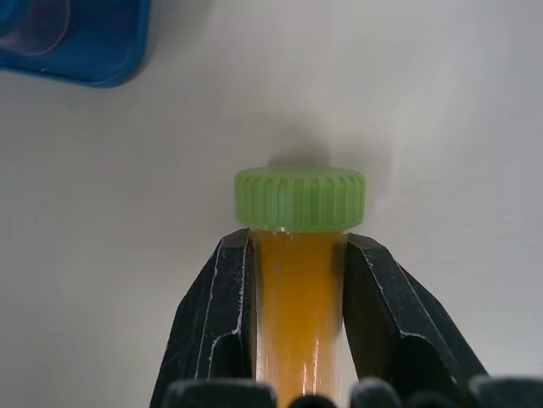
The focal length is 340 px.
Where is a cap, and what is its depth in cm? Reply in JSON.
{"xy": [299, 199], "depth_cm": 7.5}
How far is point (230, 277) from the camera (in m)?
0.070
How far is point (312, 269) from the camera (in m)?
0.081
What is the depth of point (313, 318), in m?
0.084
